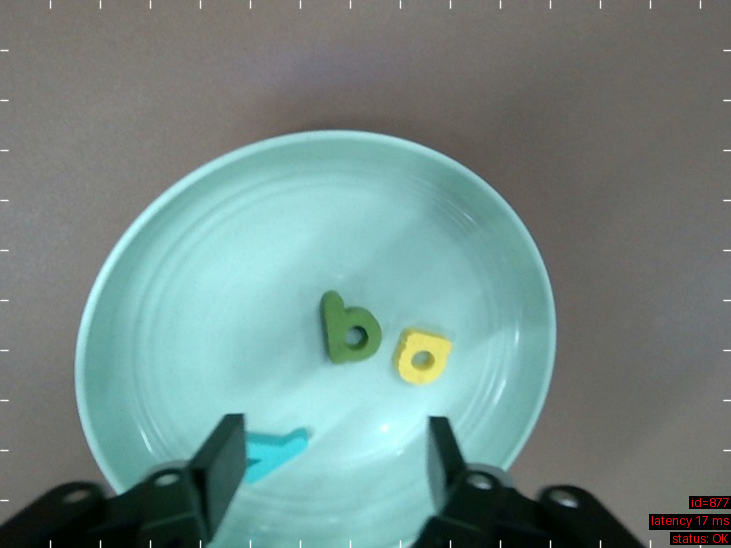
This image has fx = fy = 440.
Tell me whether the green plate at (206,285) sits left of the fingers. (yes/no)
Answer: Yes
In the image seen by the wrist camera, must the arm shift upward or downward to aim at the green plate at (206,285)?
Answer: Up
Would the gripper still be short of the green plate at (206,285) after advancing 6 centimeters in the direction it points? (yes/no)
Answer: No
